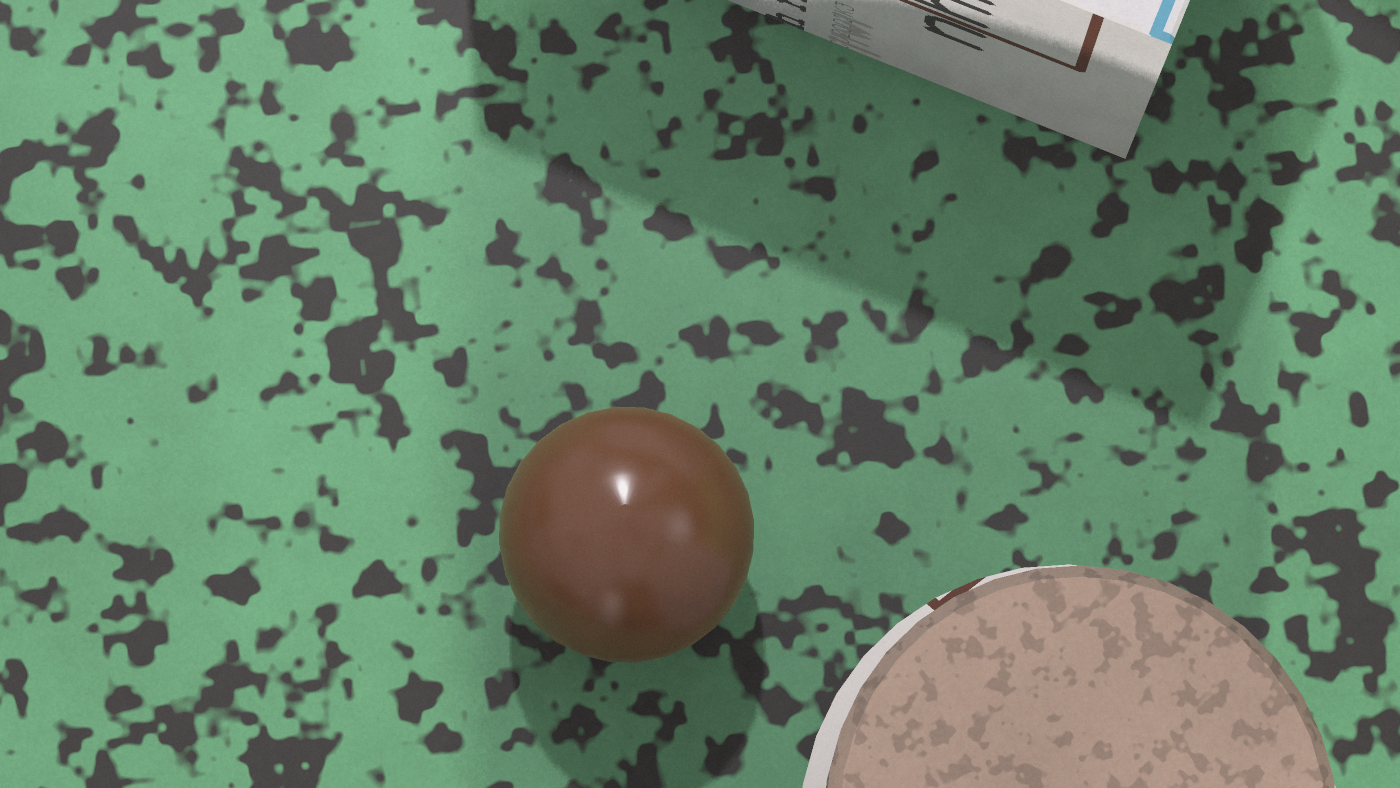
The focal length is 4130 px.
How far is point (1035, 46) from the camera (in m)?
0.69
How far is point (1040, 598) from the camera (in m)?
0.60
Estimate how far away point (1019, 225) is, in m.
0.72
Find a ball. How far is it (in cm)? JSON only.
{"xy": [626, 534], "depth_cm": 67.0}
